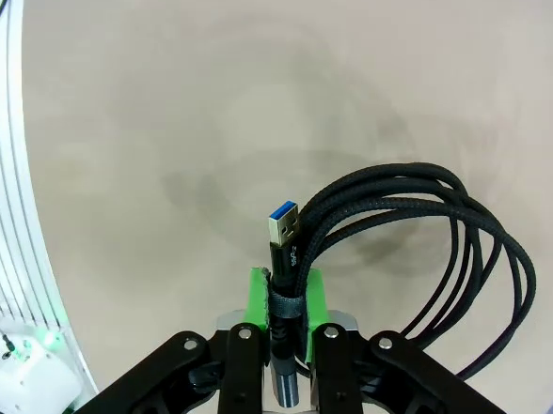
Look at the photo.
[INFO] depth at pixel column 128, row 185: 208 mm
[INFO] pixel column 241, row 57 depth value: 180 mm
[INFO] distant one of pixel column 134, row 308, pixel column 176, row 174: pixel column 134, row 308
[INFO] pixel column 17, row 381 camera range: 377 mm
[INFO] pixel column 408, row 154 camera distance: 196 mm
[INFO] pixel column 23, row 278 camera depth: 423 mm
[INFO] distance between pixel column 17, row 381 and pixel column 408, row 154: 618 mm
